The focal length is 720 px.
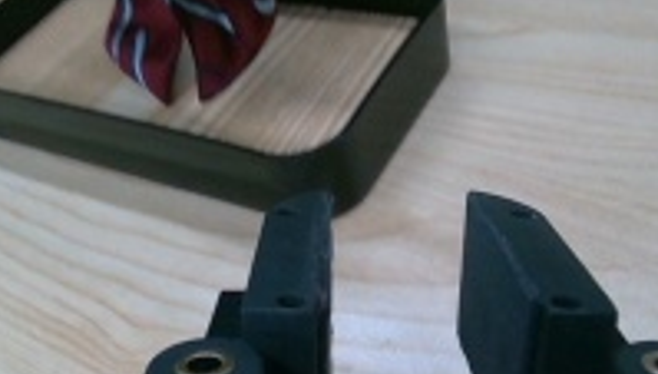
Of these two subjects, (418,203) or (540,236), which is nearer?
(540,236)

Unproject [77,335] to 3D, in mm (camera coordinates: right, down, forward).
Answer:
(-76, 45, 216)

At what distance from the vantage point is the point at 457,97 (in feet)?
0.82

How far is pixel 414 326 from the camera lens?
0.19 meters

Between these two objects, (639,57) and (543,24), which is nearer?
(639,57)

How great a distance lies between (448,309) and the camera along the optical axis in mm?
192

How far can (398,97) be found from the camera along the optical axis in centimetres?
22.9

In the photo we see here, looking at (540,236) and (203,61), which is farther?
(203,61)

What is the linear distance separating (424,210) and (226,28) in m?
0.09

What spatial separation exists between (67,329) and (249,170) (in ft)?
0.24

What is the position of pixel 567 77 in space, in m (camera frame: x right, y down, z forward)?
(0.080, -0.037, 0.244)

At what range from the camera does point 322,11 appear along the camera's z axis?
11.34 inches

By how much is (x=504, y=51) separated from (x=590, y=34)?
0.03 metres

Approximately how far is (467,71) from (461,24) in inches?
1.13

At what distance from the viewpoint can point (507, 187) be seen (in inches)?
8.53

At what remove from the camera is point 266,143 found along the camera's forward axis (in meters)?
0.24

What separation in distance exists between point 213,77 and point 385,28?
0.232ft

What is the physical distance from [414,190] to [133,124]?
0.09 meters

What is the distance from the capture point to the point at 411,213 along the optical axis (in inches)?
8.58

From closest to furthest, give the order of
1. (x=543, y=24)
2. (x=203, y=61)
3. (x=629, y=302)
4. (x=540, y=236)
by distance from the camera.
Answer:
(x=540, y=236), (x=629, y=302), (x=203, y=61), (x=543, y=24)

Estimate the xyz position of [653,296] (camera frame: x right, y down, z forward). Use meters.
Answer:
(0.082, 0.028, 0.180)

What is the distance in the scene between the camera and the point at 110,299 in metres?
0.22

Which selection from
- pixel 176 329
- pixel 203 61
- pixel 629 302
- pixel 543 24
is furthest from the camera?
pixel 543 24
